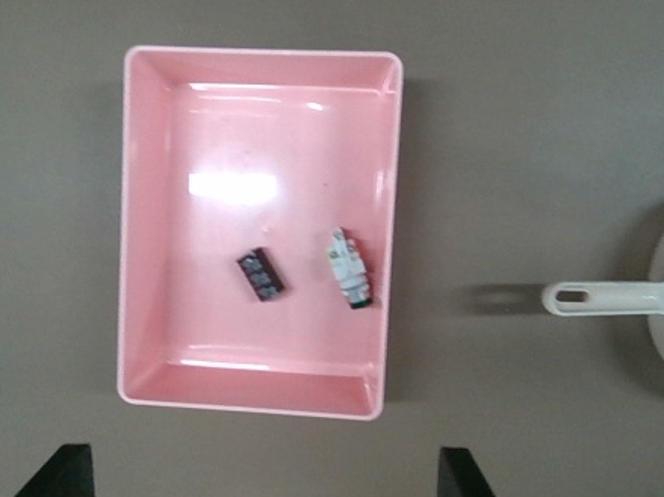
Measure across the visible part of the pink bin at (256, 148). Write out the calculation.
True size ≈ 32.6 cm
Edge pixels: (254, 410), (263, 51)
Size in pixels = √((263 - 254)² + (410 - 51)²) = 359 px
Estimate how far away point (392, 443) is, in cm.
62.5
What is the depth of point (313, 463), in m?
0.632
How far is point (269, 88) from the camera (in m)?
0.603
